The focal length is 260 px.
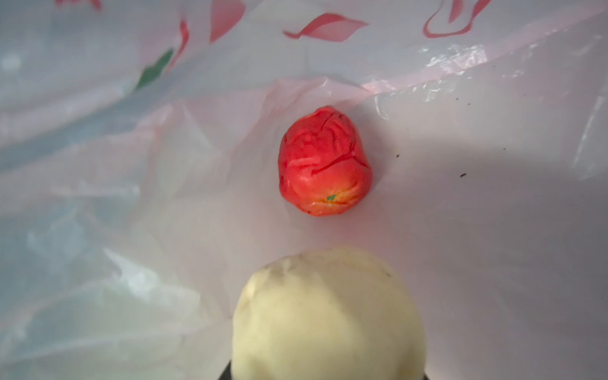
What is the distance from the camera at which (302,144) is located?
0.579 feet

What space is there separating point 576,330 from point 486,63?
0.167 meters

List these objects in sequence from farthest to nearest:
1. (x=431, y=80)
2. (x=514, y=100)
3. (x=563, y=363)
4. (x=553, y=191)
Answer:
(x=431, y=80) > (x=514, y=100) > (x=553, y=191) > (x=563, y=363)

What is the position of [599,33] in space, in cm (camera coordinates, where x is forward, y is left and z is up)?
(15.7, -18.4, 9.1)

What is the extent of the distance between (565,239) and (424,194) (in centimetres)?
7.8

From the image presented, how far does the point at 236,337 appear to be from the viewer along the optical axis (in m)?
0.076

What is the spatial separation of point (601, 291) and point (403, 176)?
119 millimetres

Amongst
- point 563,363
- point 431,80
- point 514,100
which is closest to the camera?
point 563,363

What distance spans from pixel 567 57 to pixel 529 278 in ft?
0.441

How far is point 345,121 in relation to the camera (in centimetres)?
18.1

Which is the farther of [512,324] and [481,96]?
[481,96]

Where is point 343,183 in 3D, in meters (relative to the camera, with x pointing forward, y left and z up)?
(0.172, -0.027, 0.003)

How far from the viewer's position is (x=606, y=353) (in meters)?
0.114

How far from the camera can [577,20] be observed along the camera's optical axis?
16.6 cm

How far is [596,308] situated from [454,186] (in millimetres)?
91

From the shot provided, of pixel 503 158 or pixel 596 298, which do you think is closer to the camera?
pixel 596 298

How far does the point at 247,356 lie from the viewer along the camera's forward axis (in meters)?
0.070

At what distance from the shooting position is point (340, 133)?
0.176 meters

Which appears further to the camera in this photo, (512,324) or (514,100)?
(514,100)

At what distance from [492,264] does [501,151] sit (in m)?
0.069

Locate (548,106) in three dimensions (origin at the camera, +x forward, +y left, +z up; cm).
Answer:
(15.9, -15.4, 4.9)

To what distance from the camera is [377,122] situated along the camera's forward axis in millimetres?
220

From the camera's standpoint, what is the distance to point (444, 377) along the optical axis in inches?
5.71
